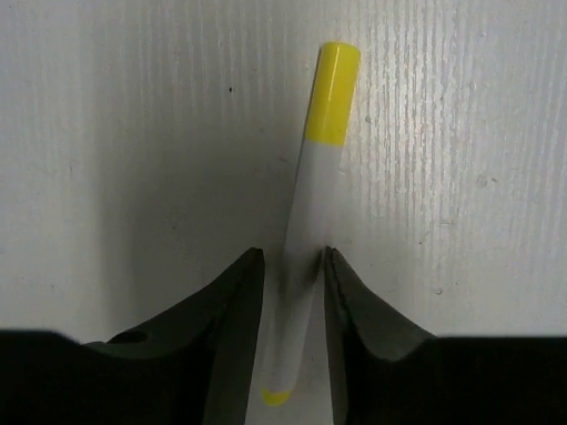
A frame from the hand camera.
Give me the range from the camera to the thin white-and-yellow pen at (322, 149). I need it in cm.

14.3 cm

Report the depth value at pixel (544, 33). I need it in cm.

13.2 cm

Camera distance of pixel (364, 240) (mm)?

148 mm

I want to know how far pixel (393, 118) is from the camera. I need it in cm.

14.0 cm

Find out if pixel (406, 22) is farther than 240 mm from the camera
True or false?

False

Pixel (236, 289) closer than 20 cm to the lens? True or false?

True

